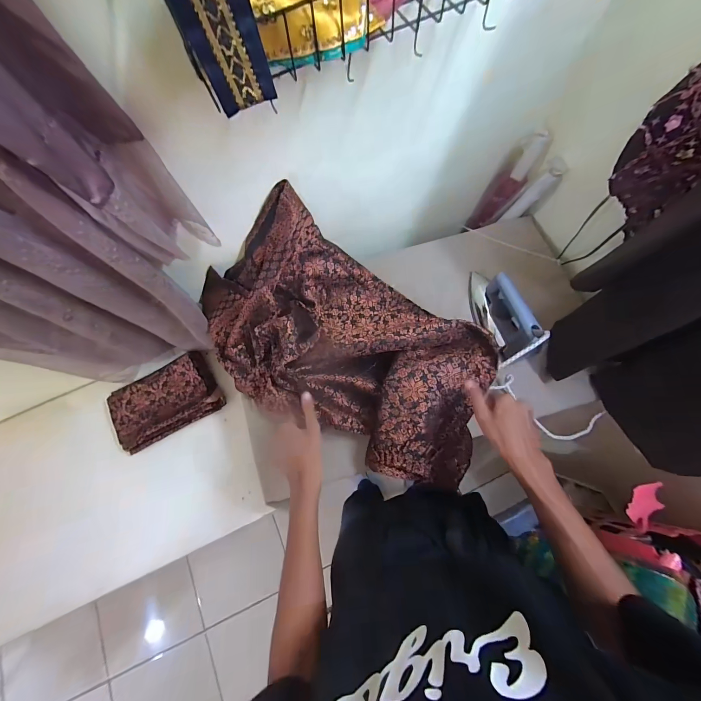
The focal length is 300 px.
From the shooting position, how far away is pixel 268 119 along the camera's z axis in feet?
1.411

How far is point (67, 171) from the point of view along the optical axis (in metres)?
0.315

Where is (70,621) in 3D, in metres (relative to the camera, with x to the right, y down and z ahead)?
(-1.284, 1.241, 1.373)

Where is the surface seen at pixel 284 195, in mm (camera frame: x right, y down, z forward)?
(-113, -265, 511)

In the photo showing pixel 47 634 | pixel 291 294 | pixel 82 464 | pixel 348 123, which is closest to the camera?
pixel 348 123

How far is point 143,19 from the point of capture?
0.988 ft

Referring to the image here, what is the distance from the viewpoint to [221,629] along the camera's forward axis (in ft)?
4.646

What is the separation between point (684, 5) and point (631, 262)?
37.3 cm

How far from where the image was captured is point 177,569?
70.70 inches

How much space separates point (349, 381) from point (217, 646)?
162.3 centimetres

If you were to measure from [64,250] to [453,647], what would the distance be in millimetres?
648

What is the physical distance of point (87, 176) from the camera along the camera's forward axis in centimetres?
33.2

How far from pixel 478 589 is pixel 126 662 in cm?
220.5

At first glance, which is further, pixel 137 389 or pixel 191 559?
pixel 191 559

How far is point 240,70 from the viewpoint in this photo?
25.0 centimetres

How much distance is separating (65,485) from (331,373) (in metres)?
0.983

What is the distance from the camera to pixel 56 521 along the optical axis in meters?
0.902

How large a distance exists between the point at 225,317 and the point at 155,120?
0.365 meters

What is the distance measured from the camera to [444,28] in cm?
41.6

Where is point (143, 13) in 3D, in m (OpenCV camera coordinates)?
(-0.206, -0.335, 0.298)

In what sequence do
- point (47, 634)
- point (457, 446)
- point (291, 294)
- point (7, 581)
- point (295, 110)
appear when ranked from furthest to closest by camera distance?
1. point (47, 634)
2. point (7, 581)
3. point (291, 294)
4. point (457, 446)
5. point (295, 110)

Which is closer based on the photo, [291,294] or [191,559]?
[291,294]

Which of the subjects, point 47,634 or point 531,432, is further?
point 47,634
